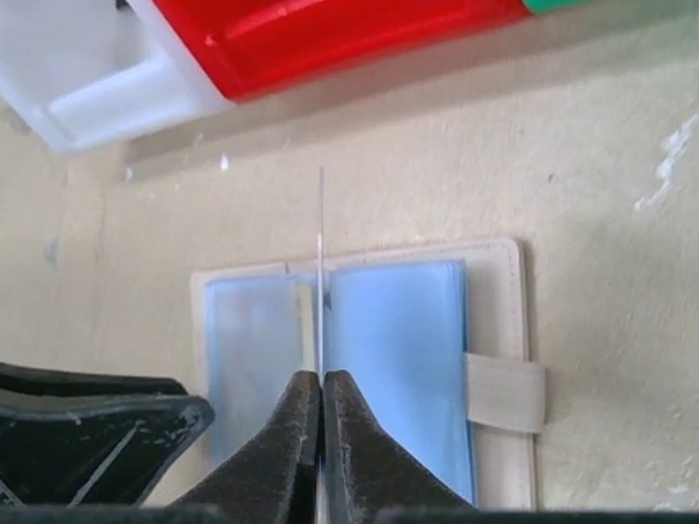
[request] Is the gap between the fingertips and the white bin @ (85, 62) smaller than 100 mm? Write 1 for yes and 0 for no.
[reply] 0
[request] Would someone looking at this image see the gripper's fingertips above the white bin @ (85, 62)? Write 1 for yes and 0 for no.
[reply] 0
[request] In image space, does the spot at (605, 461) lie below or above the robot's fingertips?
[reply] below
